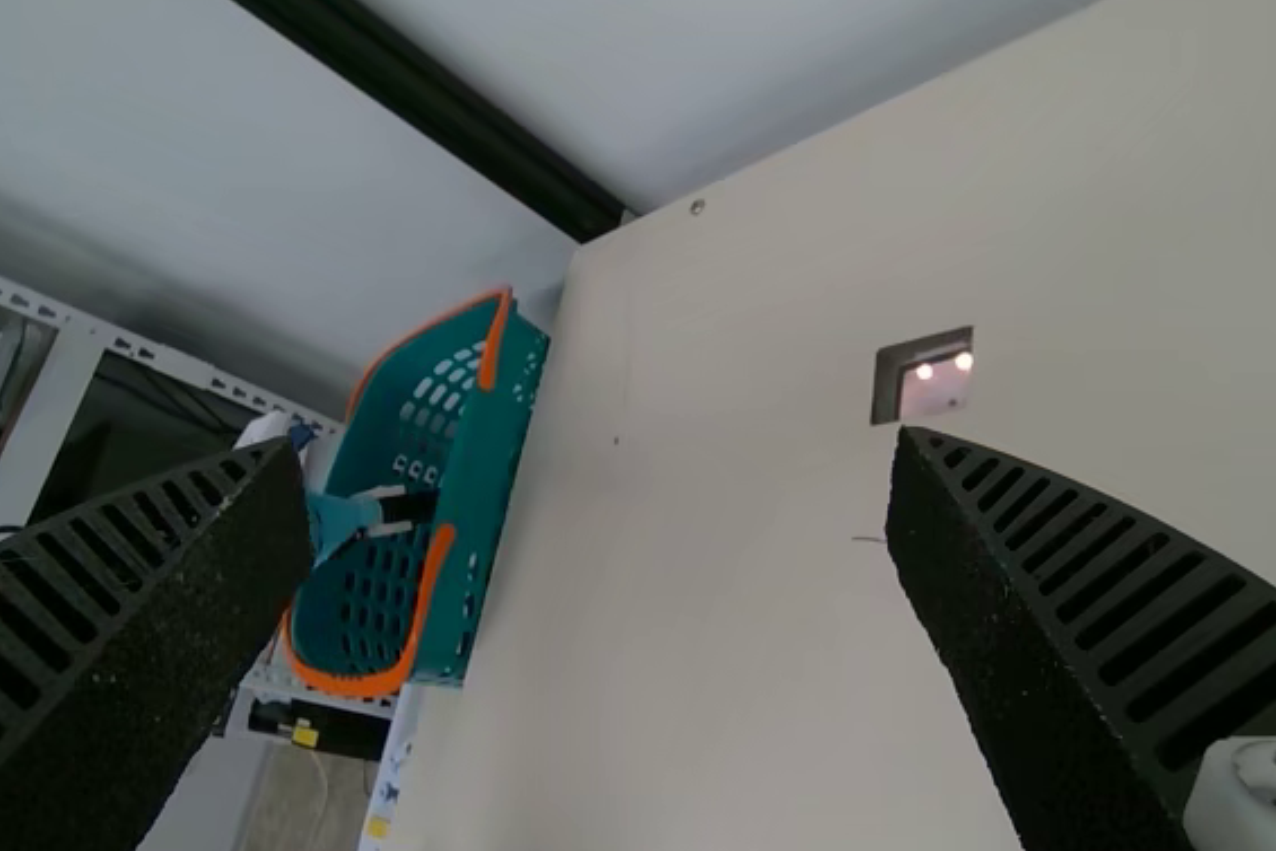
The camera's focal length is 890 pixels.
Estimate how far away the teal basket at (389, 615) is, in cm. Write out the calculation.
True span ≈ 38.2 cm
Edges: (364, 695), (461, 310)
Span in the image = √((461 − 364)² + (695 − 310)²) = 397 px
Distance = focal length × true span ÷ span in the image = 890 × 38.2 ÷ 397 = 85.6 cm
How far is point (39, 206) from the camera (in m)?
1.082
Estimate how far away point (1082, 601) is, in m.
0.077
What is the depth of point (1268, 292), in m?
0.382
